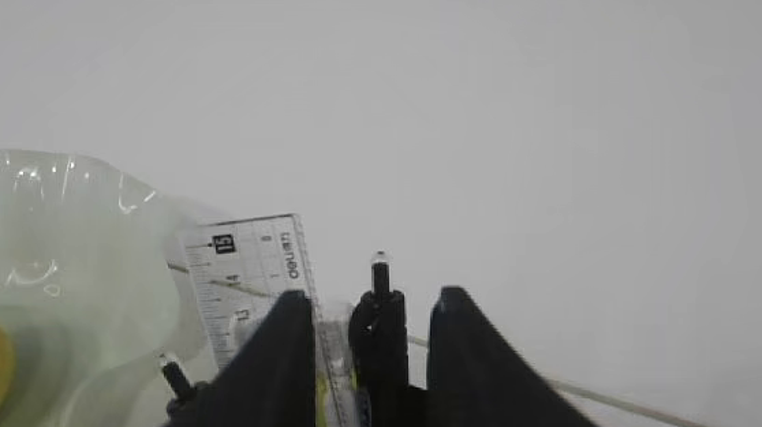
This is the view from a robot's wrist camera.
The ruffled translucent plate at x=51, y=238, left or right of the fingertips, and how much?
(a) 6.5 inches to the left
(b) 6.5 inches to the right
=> a
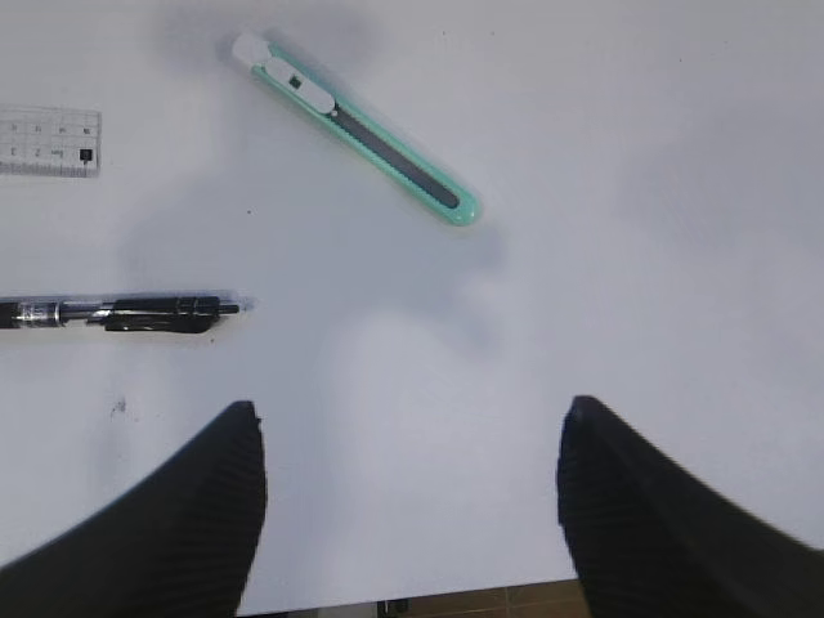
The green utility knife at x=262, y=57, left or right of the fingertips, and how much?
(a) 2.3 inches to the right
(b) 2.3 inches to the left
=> b
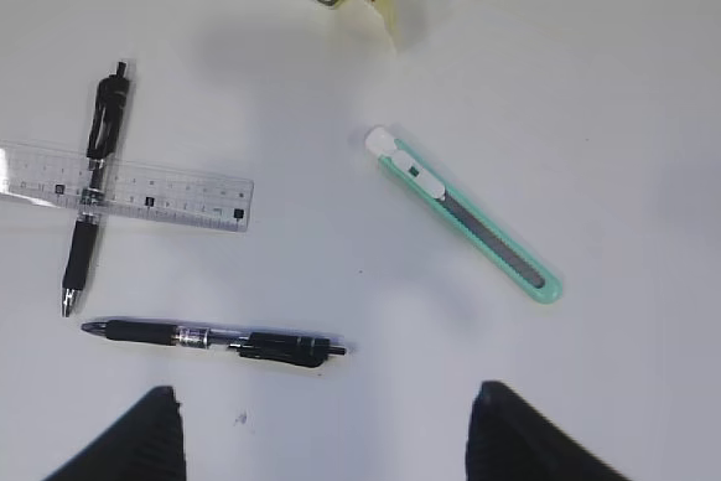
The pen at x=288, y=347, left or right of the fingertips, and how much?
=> 0.6 inches to the left
